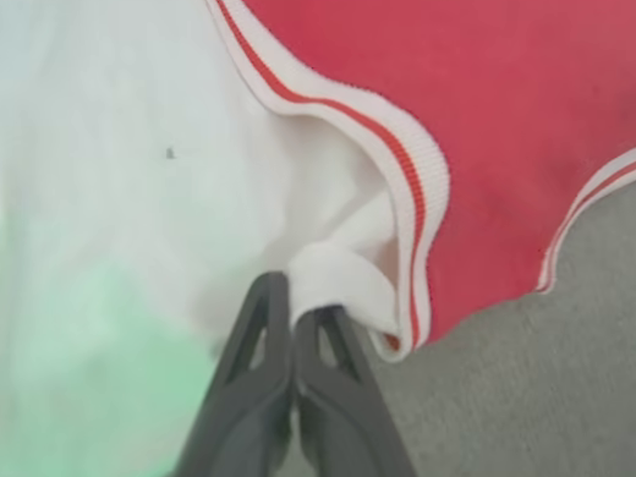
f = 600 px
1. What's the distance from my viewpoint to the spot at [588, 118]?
9.5 in.
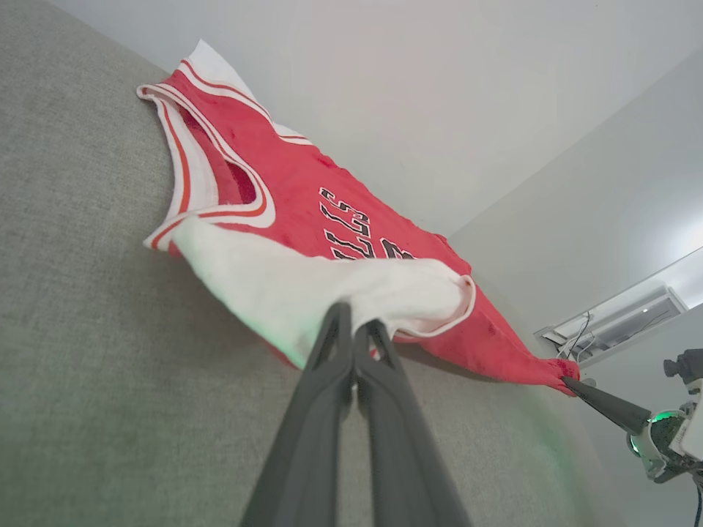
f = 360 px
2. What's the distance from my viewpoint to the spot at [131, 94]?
9.2 in.
